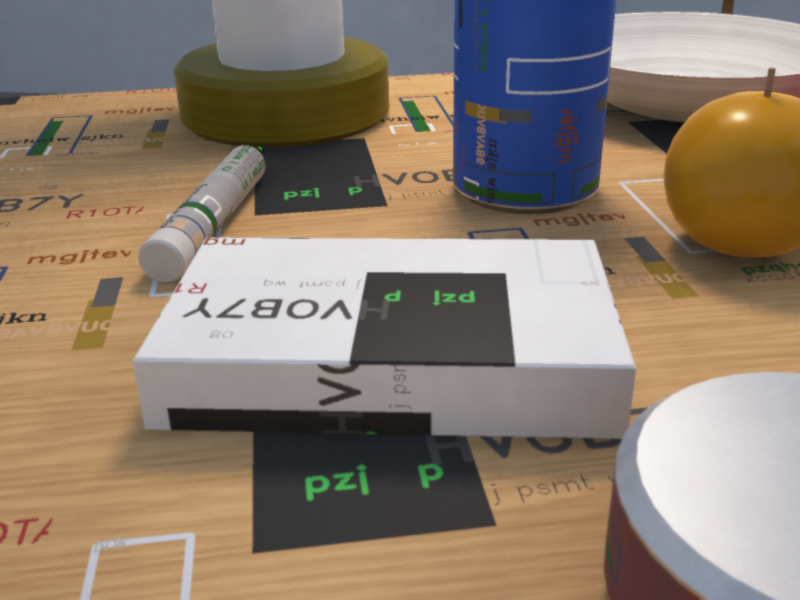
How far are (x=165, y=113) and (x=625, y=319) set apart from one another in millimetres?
333

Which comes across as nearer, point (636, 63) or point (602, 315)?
point (602, 315)

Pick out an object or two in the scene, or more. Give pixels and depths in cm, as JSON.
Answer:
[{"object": "marker", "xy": [201, 215], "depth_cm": 35.0}]

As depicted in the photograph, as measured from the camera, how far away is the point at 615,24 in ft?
1.88

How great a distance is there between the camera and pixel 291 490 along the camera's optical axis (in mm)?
229

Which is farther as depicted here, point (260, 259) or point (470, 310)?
point (260, 259)

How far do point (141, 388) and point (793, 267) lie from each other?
0.24 m

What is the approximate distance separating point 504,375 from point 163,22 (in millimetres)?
3559

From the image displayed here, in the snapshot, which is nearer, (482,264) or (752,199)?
(482,264)

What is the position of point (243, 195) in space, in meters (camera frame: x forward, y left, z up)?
(0.391, 0.069, 0.046)

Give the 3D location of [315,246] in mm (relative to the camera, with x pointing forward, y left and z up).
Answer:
(302, 29, 18)

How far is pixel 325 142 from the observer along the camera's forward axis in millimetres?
474

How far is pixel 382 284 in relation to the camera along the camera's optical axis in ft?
0.91

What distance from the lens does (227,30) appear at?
0.47 m

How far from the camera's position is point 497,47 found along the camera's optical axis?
1.153 ft

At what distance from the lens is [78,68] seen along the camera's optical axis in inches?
143.12

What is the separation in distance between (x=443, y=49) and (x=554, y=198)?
10.189 feet

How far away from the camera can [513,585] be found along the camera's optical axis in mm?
199
